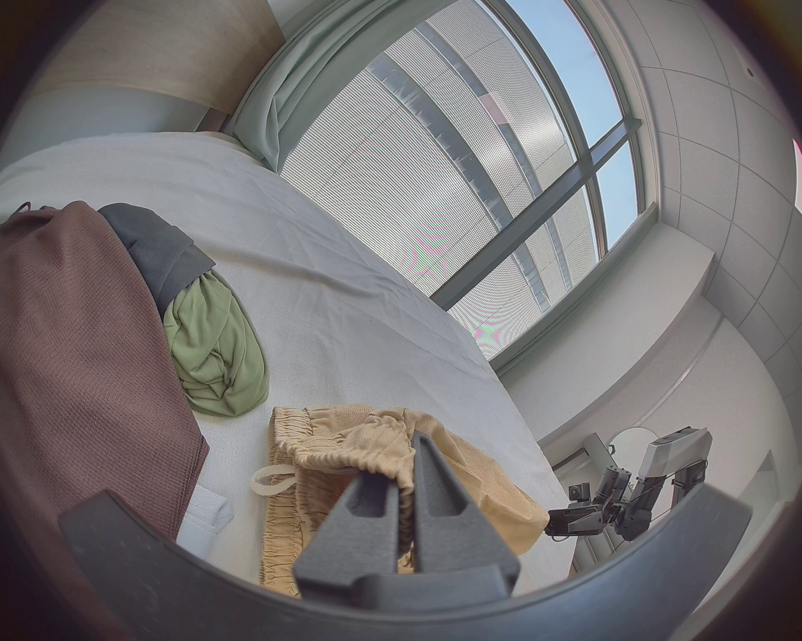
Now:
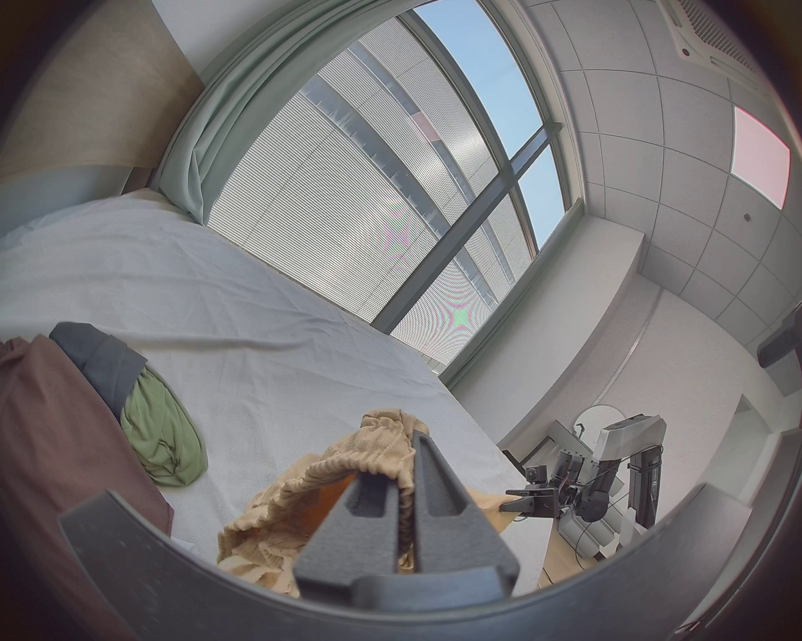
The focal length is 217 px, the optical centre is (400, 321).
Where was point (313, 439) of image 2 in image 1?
[386, 391]
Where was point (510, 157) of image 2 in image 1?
[590, 146]
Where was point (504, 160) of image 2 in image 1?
[584, 148]
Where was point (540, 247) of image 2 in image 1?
[609, 248]
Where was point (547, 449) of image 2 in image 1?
[579, 461]
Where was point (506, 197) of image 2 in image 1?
[582, 189]
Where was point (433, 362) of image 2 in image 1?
[481, 351]
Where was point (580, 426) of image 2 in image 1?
[612, 447]
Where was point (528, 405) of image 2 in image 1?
[572, 411]
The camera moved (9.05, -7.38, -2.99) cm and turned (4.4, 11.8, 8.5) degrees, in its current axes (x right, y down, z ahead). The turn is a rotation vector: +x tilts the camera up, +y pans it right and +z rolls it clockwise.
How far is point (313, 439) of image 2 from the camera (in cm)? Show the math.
In image 1: (386, 391)
Lens distortion: too large to triangulate
Depth ≈ 36.4 cm
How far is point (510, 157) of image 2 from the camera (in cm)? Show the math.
In image 1: (590, 146)
Lens distortion: too large to triangulate
Depth ≈ 146.5 cm
